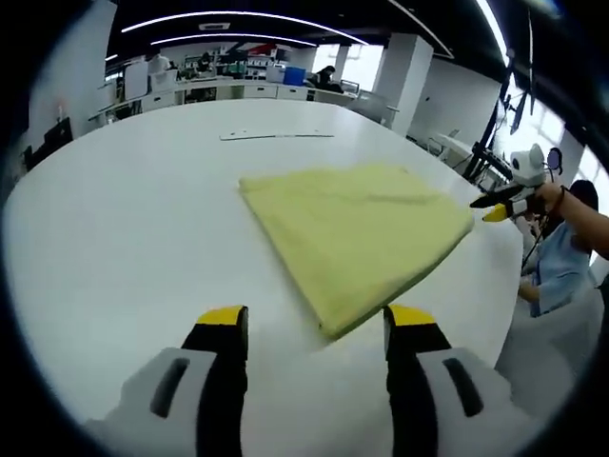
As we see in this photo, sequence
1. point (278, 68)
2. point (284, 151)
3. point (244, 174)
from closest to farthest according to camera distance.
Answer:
point (244, 174) < point (284, 151) < point (278, 68)

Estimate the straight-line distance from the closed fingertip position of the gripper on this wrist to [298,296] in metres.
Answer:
0.04

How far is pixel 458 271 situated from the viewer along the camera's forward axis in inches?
8.42

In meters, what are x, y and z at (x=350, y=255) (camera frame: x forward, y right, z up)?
(0.202, 0.038, -0.031)

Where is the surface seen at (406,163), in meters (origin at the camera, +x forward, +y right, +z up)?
(0.481, 0.250, 0.165)

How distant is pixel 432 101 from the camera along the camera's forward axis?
11.988ft

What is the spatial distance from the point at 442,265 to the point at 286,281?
19.7 centimetres

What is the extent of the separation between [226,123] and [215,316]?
1.743 ft

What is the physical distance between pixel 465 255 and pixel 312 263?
0.24m

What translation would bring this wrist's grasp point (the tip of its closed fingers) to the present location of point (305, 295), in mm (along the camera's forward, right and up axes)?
(36, -4, -8)

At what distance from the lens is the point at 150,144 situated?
12.78 inches

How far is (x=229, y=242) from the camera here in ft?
0.61

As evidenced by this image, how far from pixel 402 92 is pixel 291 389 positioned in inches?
190.85

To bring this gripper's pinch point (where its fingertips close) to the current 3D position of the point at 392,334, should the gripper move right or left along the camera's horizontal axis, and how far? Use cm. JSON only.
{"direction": "right", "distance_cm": 4.1}

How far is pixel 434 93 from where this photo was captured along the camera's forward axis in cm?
354.0

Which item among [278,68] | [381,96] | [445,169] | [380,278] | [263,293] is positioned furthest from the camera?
[381,96]

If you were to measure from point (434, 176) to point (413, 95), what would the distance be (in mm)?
4586

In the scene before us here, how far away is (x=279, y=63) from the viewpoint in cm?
397.9

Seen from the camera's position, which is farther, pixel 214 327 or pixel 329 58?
pixel 329 58

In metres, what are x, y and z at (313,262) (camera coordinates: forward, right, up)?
(0.185, 0.000, -0.035)

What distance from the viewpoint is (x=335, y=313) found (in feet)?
0.50

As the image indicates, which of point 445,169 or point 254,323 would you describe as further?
point 445,169

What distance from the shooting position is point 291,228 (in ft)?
0.69

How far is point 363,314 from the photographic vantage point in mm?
156

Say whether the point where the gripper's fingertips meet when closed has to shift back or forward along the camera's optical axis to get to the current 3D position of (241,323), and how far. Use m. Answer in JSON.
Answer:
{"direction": "back", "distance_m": 0.040}

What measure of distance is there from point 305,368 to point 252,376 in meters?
0.04

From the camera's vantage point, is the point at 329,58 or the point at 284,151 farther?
the point at 329,58
